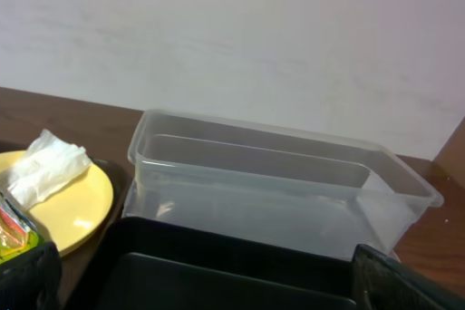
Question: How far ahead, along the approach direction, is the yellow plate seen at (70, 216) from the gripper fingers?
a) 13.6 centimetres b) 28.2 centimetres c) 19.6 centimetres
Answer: c

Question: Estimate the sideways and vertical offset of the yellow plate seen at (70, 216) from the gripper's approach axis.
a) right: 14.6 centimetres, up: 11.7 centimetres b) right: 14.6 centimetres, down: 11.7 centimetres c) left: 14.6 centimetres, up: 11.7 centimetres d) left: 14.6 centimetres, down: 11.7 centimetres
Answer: d

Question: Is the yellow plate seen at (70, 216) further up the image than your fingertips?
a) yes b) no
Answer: a

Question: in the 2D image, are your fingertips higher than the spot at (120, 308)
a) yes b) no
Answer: a

